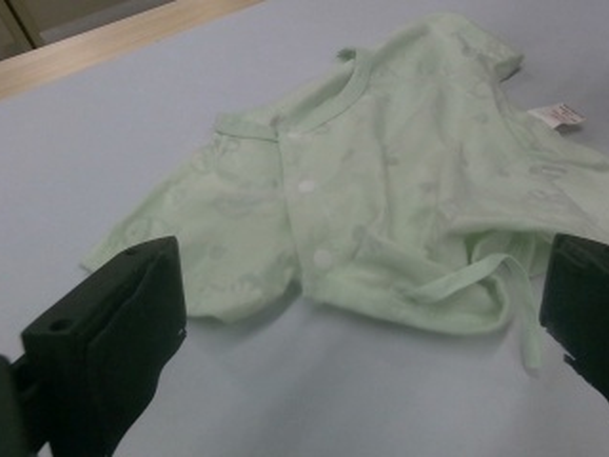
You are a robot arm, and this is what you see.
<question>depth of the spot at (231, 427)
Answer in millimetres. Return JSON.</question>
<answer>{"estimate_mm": 146}</answer>
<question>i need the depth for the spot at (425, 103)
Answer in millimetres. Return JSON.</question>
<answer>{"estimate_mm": 252}</answer>
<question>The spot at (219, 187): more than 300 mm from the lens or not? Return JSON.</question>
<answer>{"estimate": false}</answer>
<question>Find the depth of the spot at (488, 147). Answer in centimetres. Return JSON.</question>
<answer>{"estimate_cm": 22.4}</answer>
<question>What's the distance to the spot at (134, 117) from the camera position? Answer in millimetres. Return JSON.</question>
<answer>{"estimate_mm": 257}</answer>
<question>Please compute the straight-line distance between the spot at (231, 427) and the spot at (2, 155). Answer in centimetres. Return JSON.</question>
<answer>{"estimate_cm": 20.4}</answer>
